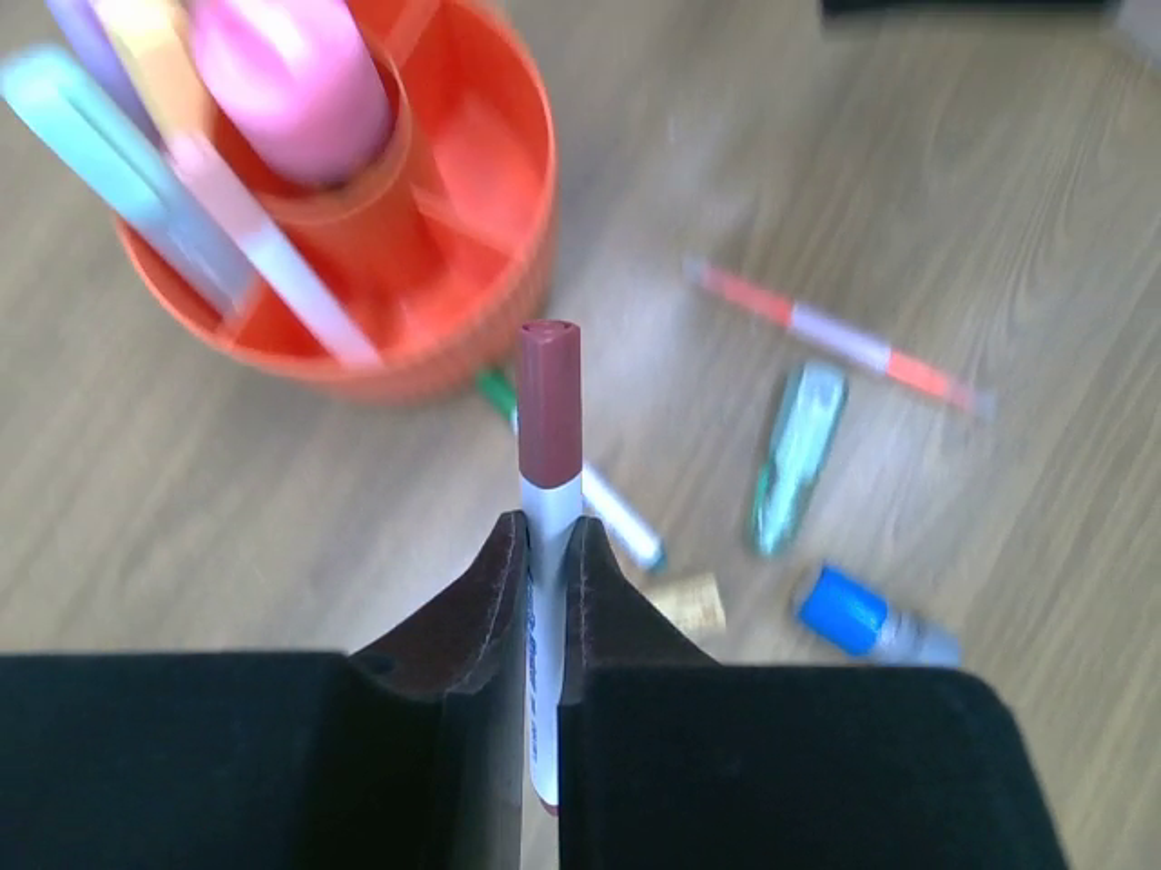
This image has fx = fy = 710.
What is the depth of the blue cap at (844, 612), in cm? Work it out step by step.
Physical span ≈ 3.3 cm
Edges: (809, 590), (878, 634)
Apparent span = √((878 - 809)² + (634 - 590)²) = 82 px
Depth = focal length · physical span / apparent span = 710 · 3.3 / 82 = 28.6 cm
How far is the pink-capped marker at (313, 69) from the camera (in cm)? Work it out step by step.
Physical span ≈ 4.0 cm
Edges: (226, 113), (363, 45)
Apparent span = √((363 - 226)² + (113 - 45)²) = 153 px
Depth = focal length · physical span / apparent span = 710 · 4.0 / 153 = 18.6 cm
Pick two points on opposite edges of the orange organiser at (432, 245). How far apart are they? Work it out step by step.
Physical span ≈ 14.0 cm
Edges: (225, 352), (539, 81)
Apparent span = √((539 - 225)² + (352 - 81)²) = 415 px
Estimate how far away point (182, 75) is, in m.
0.213
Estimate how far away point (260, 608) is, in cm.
31.6
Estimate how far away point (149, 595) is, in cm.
31.6
